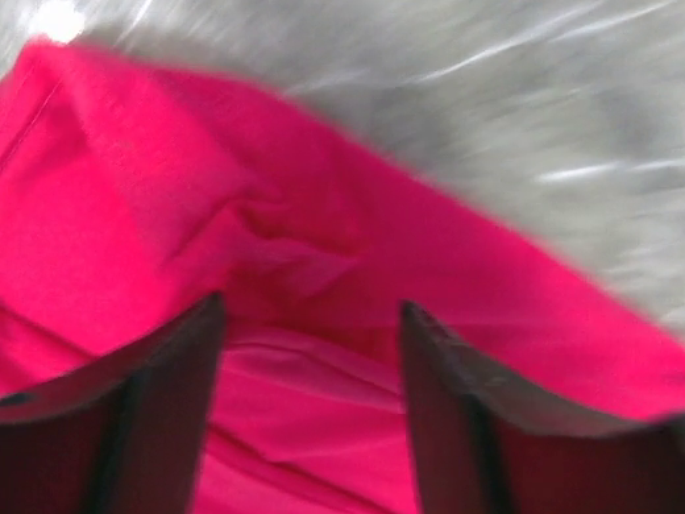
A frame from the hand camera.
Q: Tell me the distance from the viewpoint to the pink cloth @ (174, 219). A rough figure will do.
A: 16 cm
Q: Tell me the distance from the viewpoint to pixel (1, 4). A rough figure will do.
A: 13 cm
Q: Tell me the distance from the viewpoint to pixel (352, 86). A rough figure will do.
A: 15 cm
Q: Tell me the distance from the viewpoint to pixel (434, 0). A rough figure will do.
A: 14 cm
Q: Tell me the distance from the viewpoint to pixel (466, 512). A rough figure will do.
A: 7 cm
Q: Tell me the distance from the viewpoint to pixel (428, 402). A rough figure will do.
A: 10 cm
